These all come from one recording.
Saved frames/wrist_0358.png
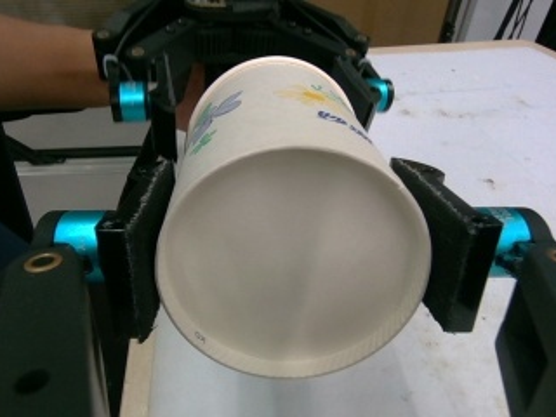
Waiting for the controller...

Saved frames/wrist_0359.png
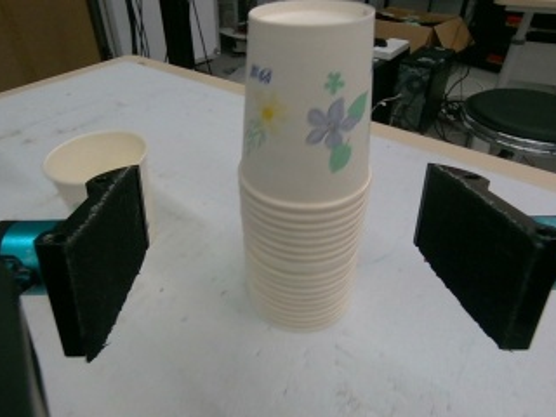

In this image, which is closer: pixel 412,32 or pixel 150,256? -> Pixel 150,256
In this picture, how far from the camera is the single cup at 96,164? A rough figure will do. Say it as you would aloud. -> Twenty-nine centimetres
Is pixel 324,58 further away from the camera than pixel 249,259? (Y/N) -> N
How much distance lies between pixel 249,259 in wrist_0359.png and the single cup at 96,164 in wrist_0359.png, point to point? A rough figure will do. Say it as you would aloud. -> Fifteen centimetres
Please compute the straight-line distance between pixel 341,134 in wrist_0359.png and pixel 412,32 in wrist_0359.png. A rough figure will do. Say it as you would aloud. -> Two hundred fifty-six centimetres
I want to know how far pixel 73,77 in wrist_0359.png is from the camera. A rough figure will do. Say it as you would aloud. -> Sixty-one centimetres
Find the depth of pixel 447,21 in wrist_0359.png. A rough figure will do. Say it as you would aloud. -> Two hundred thirty-eight centimetres
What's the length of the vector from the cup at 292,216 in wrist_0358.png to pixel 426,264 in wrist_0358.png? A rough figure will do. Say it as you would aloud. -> Three centimetres
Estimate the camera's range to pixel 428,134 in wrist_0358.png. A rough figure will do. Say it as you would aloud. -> Thirty-seven centimetres
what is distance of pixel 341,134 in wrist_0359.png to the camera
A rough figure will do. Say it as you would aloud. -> Seventeen centimetres
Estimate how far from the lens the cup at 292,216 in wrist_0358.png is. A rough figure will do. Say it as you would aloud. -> Seven centimetres
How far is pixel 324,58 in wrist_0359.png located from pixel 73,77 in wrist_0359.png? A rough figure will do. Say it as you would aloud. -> Sixty-one centimetres
